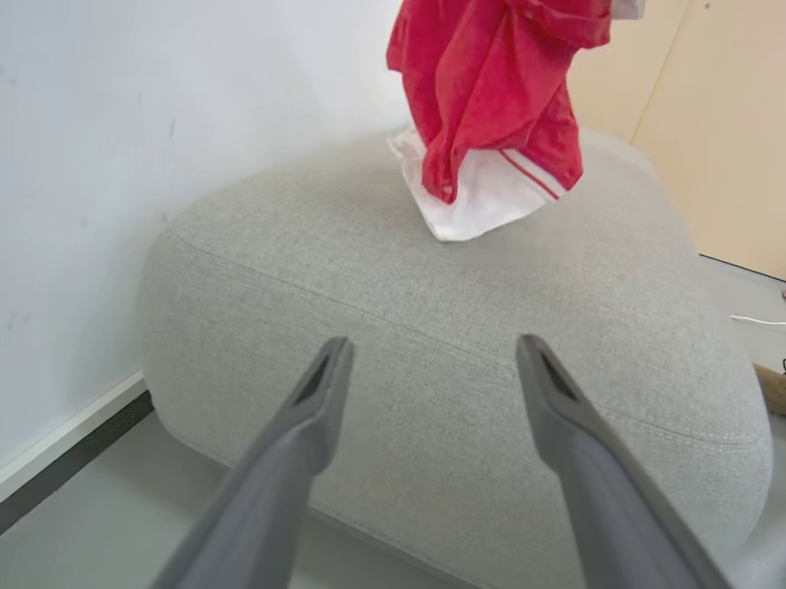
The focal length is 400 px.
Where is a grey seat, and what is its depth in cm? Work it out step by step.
Pixel: (359, 249)
Edges: (142, 365), (751, 368)
Size in pixels = sqrt((751 - 142)^2 + (368 - 365)^2) = 609 px
Real size: about 52.4 cm
Depth = focal length * real size / size in pixels = 400 * 52.4 / 609 = 34.4 cm
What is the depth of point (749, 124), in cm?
127.9
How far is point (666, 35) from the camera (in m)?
1.239
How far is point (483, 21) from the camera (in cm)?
26.6
